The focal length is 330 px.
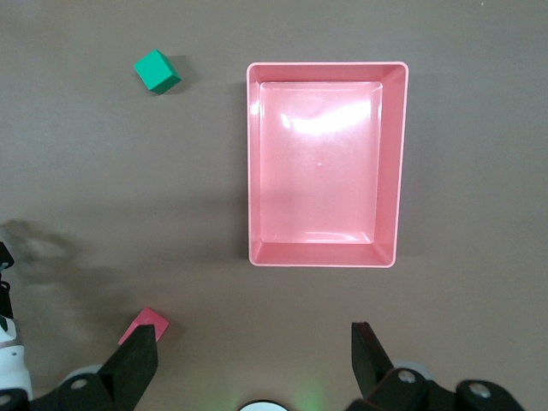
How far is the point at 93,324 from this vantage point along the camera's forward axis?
0.705 m

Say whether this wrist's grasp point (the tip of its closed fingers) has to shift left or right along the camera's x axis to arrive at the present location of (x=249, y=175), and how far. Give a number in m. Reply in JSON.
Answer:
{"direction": "left", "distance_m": 0.031}

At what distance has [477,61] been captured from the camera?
22.37 inches

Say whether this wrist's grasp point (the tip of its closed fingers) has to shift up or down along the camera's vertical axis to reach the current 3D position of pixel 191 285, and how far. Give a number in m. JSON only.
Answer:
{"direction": "down", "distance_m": 0.101}

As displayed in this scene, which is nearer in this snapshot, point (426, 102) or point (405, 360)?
point (426, 102)

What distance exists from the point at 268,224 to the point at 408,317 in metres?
0.342

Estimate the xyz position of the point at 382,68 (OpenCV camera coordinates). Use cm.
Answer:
(16.3, -21.2, 50.6)

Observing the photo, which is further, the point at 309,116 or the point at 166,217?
the point at 166,217

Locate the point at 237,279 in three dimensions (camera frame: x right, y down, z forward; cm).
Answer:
(-7.7, 14.7, 66.9)

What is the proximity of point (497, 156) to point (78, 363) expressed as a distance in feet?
3.142

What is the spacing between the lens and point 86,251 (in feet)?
2.206

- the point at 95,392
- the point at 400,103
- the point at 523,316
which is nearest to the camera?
the point at 95,392

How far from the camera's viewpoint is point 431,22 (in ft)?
1.837

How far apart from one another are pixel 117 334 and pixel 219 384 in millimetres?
245

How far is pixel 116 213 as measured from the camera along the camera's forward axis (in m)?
0.653

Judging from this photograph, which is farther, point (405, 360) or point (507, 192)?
point (405, 360)

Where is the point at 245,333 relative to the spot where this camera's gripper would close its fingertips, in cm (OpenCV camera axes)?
(-5.3, 20.5, 52.8)

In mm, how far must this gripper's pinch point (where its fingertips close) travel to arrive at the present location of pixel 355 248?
480

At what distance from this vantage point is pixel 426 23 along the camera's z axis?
561mm

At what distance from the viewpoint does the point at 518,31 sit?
1.825 feet

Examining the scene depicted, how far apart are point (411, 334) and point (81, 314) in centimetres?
69.4

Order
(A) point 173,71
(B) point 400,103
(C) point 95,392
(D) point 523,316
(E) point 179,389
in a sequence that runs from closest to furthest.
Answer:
(C) point 95,392 → (B) point 400,103 → (A) point 173,71 → (D) point 523,316 → (E) point 179,389

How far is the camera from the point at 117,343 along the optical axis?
711 millimetres

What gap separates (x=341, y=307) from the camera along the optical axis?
0.670m

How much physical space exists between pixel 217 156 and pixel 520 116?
54.8 cm

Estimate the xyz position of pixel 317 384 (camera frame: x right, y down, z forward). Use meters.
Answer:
(0.089, 0.381, 0.708)

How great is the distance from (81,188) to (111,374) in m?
0.631
